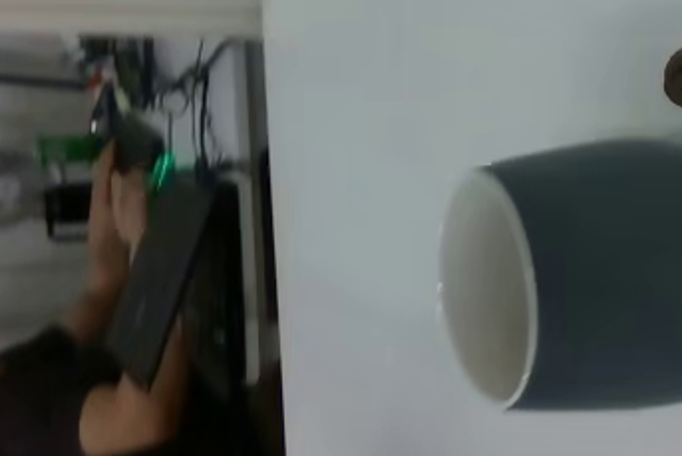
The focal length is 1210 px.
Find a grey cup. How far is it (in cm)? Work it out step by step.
Pixel: (603, 271)
Edges: (591, 145), (615, 406)
Apparent size = √((615 − 591)² + (406 − 145)²) = 262 px
Real size ≈ 8.4 cm
Distance = focal length × real size / apparent size = 1210 × 8.4 / 262 = 38.8 cm
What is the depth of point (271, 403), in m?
1.400
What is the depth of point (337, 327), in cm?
82.7
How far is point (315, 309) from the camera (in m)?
0.876
